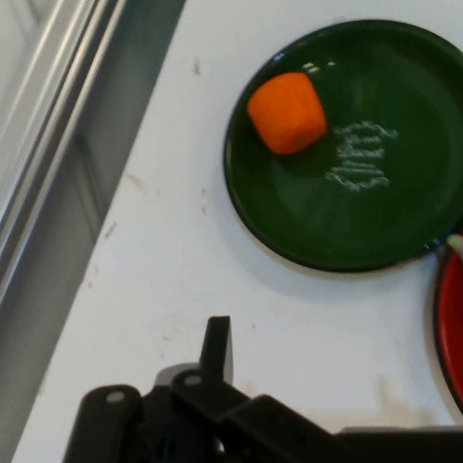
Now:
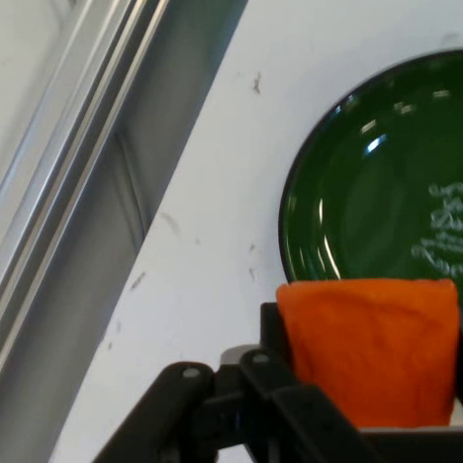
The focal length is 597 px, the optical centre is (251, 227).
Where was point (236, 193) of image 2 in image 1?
[187, 152]
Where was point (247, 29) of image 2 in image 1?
[186, 28]
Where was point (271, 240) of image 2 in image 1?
[218, 184]
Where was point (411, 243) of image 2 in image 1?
[324, 172]
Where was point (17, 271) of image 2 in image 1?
[0, 244]
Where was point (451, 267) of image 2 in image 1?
[356, 184]
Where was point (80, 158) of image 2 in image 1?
[50, 146]
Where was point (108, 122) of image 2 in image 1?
[72, 117]
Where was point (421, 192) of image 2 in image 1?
[328, 133]
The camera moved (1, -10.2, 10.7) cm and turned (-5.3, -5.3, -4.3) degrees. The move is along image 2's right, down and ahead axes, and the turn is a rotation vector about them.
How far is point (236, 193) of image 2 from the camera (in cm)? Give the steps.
Match in image 1: (187, 152)
Lens distortion: small
Corrected for the turn = (187, 152) rotated by (5.3, 5.3, 4.3) degrees = (250, 93)
Shift in y = 93 - 193 = -100 px
Pixels from centre = 93 - 227 = -134 px
Depth = (focal length · move down - pixels from centre · move ahead) / shift = (597 · (-10.2) - (-134) · 10.7) / (-100) = (-6089.4 - (-1433.8)) / (-100) = -4655.6 / (-100) = 46.6 cm
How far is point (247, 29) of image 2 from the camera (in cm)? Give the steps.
Match in image 1: (186, 28)
Lens distortion: small
Corrected for the turn = (186, 28) rotated by (5.3, 5.3, 4.3) degrees = (258, -37)
Shift in y = -37 - 29 = -66 px
Pixels from centre = -37 - 227 = -264 px
Depth = (focal length · move down - pixels from centre · move ahead) / shift = (597 · (-10.2) - (-264) · 10.7) / (-66) = (-6089.4 - (-2824.8)) / (-66) = -3264.6 / (-66) = 49.5 cm
